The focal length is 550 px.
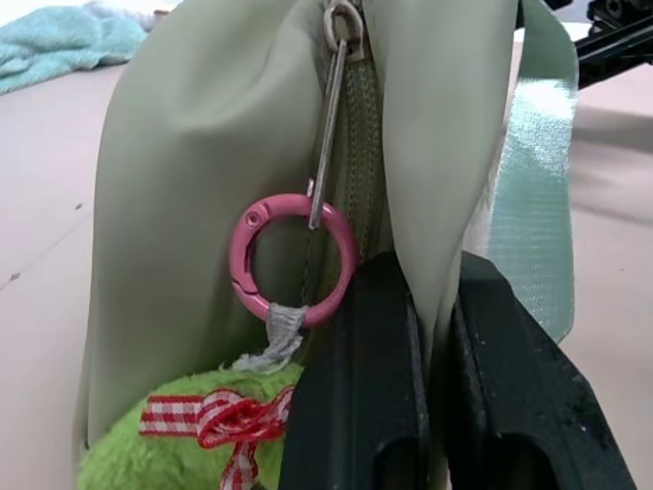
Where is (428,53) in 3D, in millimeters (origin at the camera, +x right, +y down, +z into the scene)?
(15, -29, 81)

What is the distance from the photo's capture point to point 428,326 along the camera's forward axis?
2.79 inches

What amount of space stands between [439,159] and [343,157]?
0.03 metres

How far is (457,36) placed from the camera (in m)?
0.08

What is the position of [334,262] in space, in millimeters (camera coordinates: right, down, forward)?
(2, 3, 98)

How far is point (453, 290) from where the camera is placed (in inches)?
2.79

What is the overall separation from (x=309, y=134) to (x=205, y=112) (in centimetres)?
1.9

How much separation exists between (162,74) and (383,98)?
4.6 cm

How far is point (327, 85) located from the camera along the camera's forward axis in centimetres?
9.7

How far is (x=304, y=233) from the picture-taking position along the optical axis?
99 mm

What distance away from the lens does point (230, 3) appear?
110 mm

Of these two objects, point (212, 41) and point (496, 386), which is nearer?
point (496, 386)

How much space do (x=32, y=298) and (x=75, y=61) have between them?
0.37m

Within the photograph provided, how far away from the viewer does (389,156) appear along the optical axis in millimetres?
81

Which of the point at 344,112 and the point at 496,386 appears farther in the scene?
the point at 344,112

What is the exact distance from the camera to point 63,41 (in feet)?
1.90

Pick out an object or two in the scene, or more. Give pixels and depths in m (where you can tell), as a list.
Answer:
- pink metal snap ring (291,258)
- fuzzy lime-green plush keychain (152,475): 0.101 m
- red-and-white checked ribbon (223,428): 0.091 m

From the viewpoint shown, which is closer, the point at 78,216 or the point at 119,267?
the point at 119,267
